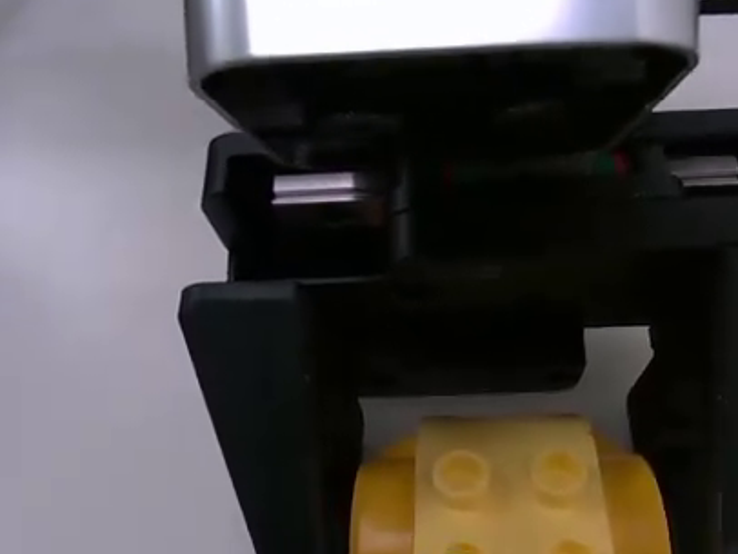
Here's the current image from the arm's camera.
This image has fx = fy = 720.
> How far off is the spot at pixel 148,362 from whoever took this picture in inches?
I'd say 7.6 inches.
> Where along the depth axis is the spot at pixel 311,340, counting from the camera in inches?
Somewhere near 4.3 inches.
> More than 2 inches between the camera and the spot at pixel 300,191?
Yes.
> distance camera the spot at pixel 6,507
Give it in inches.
Approximately 6.5 inches.
